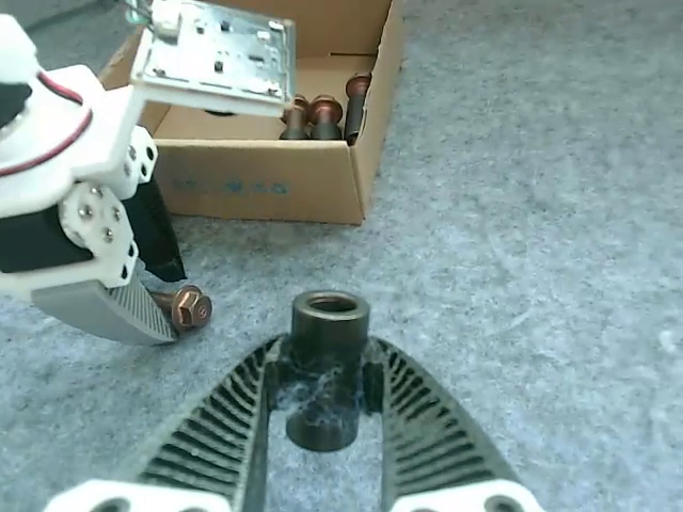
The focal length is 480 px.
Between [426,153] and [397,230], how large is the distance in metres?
0.057

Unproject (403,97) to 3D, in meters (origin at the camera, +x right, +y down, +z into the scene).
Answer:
(0.031, -0.099, 0.300)

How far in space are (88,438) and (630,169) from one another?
27.6cm

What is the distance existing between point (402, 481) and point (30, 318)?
0.756ft

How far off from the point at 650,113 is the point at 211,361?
25.9cm

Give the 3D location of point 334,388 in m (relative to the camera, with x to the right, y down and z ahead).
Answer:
(-0.004, 0.030, 0.109)

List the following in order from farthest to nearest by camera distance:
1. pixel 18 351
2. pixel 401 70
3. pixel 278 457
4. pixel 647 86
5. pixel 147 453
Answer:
pixel 401 70 → pixel 647 86 → pixel 18 351 → pixel 278 457 → pixel 147 453

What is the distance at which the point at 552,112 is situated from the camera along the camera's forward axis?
0.272 m

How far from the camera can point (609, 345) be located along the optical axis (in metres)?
0.189

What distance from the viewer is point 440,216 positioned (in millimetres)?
240

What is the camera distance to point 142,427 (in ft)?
0.645

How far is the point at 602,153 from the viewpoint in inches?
9.77

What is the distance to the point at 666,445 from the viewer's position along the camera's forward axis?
165 mm

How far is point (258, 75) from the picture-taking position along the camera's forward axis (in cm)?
16.0

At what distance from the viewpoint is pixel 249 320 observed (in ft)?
0.720

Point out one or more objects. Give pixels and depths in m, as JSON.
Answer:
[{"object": "dark sleeve", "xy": [332, 319], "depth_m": 0.104}]

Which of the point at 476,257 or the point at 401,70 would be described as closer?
the point at 476,257

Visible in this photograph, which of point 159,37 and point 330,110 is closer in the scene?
point 159,37
